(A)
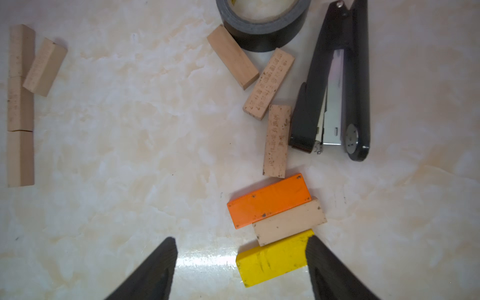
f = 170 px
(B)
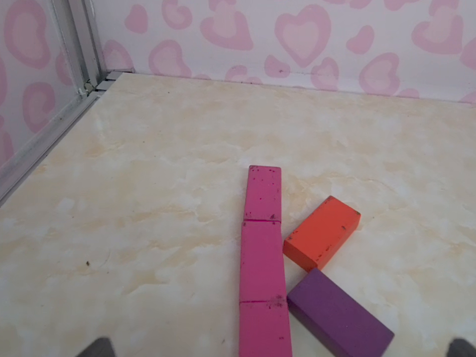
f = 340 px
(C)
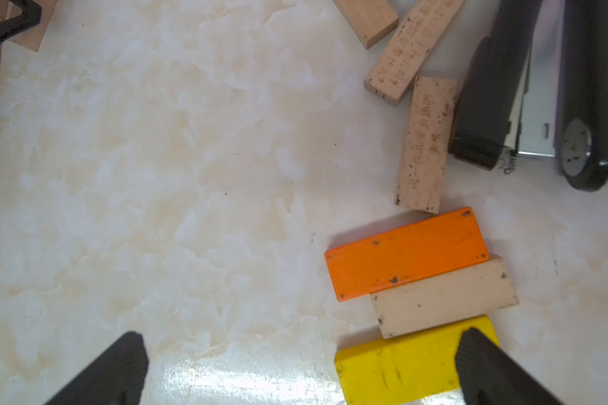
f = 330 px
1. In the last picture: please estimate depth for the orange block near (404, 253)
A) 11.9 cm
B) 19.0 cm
B)
